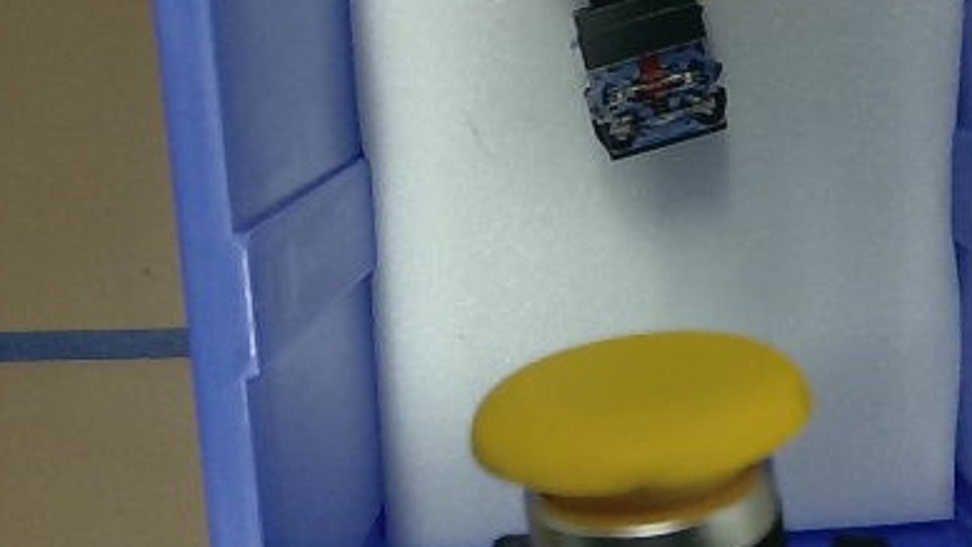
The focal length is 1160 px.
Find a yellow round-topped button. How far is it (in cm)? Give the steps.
Pixel: (663, 413)
Endpoints: (476, 415), (808, 415)
Size in the image = 808 - 476 = 332 px
Real size: about 4.4 cm
Distance = focal length * real size / size in the image = 1160 * 4.4 / 332 = 15.4 cm
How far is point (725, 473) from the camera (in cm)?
14.1
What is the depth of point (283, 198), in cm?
26.4
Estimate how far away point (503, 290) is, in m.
0.341
